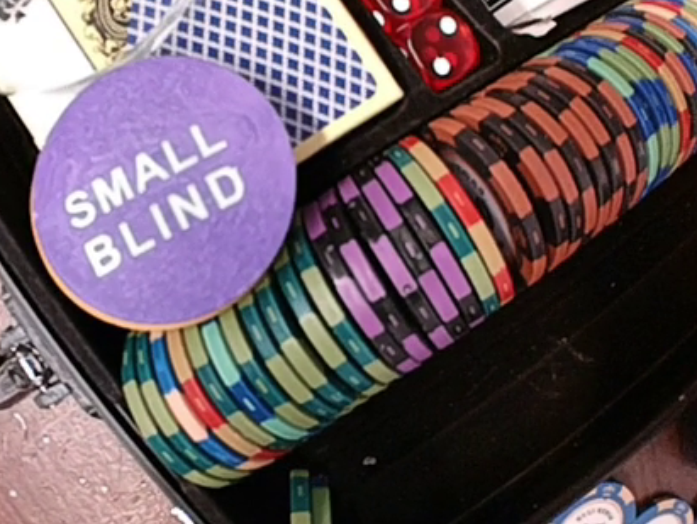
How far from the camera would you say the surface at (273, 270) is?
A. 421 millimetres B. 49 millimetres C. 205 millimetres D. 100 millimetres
D. 100 millimetres
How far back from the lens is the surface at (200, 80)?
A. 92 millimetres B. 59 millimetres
A. 92 millimetres
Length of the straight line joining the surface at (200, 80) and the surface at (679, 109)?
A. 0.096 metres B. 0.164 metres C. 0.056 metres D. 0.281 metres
A. 0.096 metres
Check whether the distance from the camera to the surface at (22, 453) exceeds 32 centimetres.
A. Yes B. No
B. No
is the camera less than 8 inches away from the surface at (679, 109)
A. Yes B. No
A. Yes
